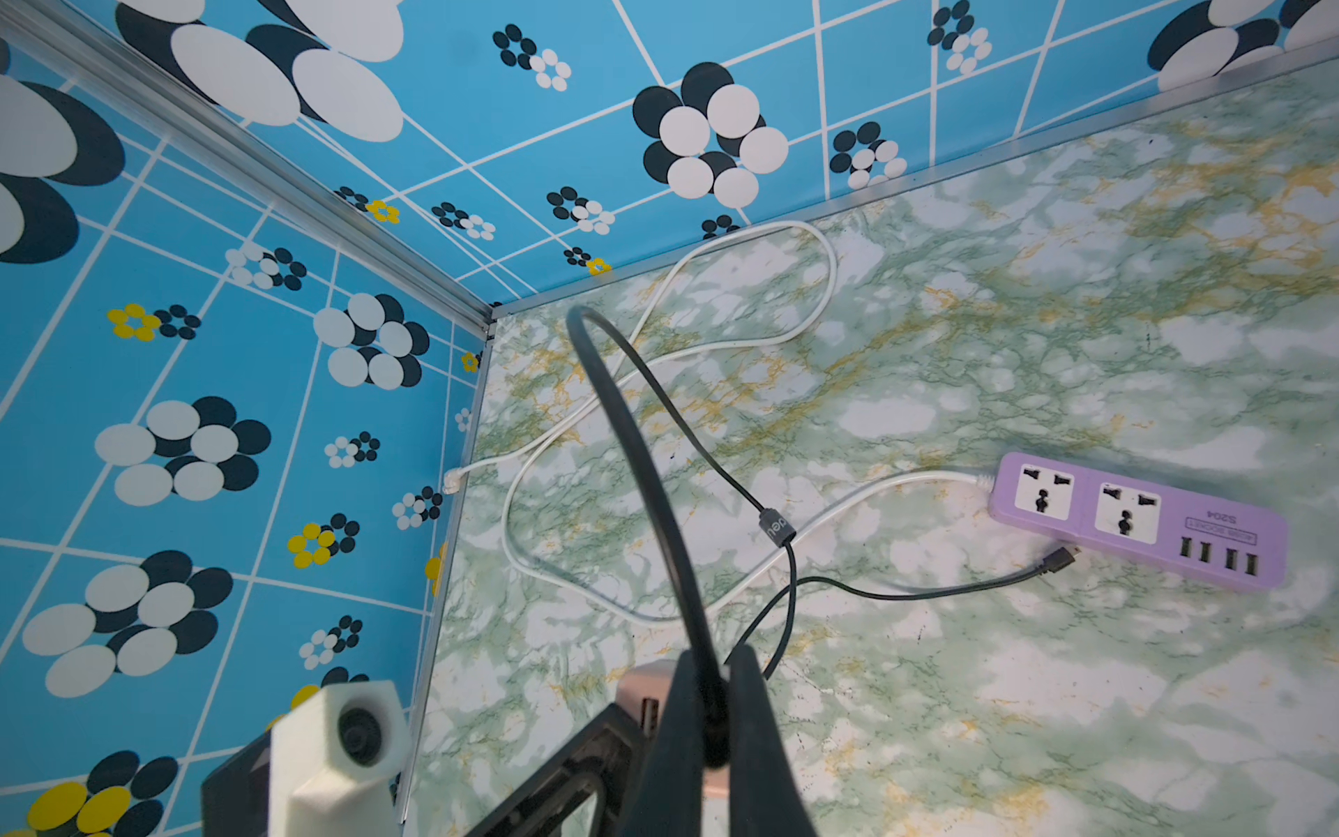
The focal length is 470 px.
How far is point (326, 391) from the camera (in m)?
0.57
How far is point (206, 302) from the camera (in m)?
0.48
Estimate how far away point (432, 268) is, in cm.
68.6
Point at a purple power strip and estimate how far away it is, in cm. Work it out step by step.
Pixel: (1211, 538)
Endpoints: (1131, 558), (1152, 482)
Span in the image = √((1152 - 1131)² + (558 - 482)²) = 79 px
Actual span ≈ 5.3 cm
Depth = focal length × actual span / span in the image = 470 × 5.3 / 79 = 31.5 cm
